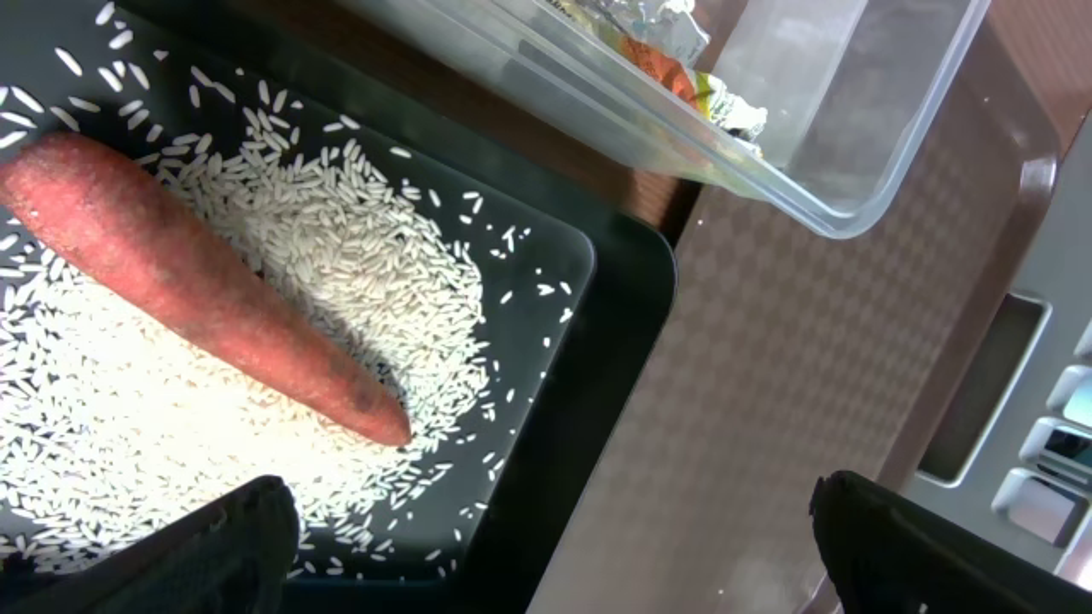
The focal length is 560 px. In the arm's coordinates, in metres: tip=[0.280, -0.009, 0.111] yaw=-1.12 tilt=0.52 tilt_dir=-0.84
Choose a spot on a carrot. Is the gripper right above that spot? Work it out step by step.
Carrot: pixel (207, 290)
Where the gripper would land: (384, 312)
Offset right in the image ≈ -0.050 m
Offset up in the image ≈ 0.021 m
Image right, in the arm's axes = (cos(yaw), sin(yaw)) = (cos(-1.12), sin(-1.12)) = (0.436, -0.900)
Image up, in the arm's axes = (-sin(yaw), cos(yaw)) = (0.900, 0.436)
Move = offset right * image right + offset up * image up = -0.050 * (0.436, -0.900) + 0.021 * (0.900, 0.436) = (-0.003, 0.054) m
Target = tip + move = (0.280, -0.009) + (-0.003, 0.054) = (0.277, 0.045) m
Length of the move = sqrt((-0.003)^2 + 0.054^2) = 0.054 m
Lined up (within 0.02 m)? 0.054 >= 0.02, so no
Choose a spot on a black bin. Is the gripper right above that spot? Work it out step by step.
Black bin: pixel (615, 324)
Where the gripper would land: (384, 312)
Offset right in the image ≈ 0.086 m
Offset up in the image ≈ -0.013 m
Image right, in the arm's axes = (cos(yaw), sin(yaw)) = (cos(-1.12), sin(-1.12)) = (0.436, -0.900)
Image up, in the arm's axes = (-sin(yaw), cos(yaw)) = (0.900, 0.436)
Move = offset right * image right + offset up * image up = 0.086 * (0.436, -0.900) + (-0.013) * (0.900, 0.436) = (0.026, -0.083) m
Target = tip + move = (0.280, -0.009) + (0.026, -0.083) = (0.306, -0.092) m
Length of the move = sqrt(0.026^2 + (-0.083)^2) = 0.087 m
Lined up (within 0.02 m)? 0.087 >= 0.02, so no
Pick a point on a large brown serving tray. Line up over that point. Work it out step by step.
Large brown serving tray: pixel (802, 376)
Where the gripper would land: (384, 312)
Offset right in the image ≈ 0.234 m
Offset up in the image ≈ -0.074 m
Image right, in the arm's axes = (cos(yaw), sin(yaw)) = (cos(-1.12), sin(-1.12)) = (0.436, -0.900)
Image up, in the arm's axes = (-sin(yaw), cos(yaw)) = (0.900, 0.436)
Move = offset right * image right + offset up * image up = 0.234 * (0.436, -0.900) + (-0.074) * (0.900, 0.436) = (0.035, -0.243) m
Target = tip + move = (0.280, -0.009) + (0.035, -0.243) = (0.315, -0.252) m
Length of the move = sqrt(0.035^2 + (-0.243)^2) = 0.246 m
Lined up before the move (within 0.02 m)? 0.246 >= 0.02, so no
